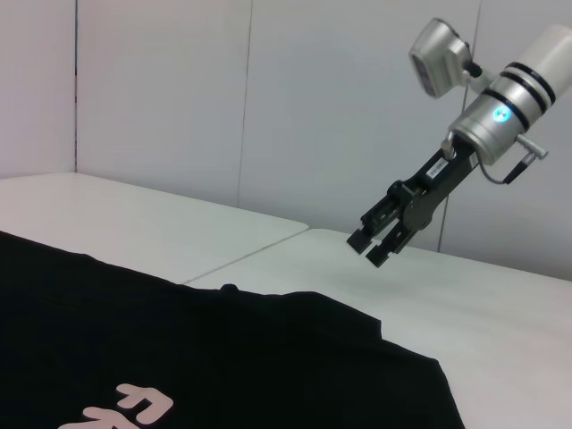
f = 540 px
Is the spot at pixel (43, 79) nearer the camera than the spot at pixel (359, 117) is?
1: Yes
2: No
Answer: 2
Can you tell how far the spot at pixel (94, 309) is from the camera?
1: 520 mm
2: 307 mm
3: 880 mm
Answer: 1
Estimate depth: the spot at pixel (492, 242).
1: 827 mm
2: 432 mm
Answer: 1
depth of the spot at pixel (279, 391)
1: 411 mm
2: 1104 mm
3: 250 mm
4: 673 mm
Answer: 1
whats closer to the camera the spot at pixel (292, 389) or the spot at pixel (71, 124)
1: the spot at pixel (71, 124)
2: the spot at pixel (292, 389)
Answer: 2
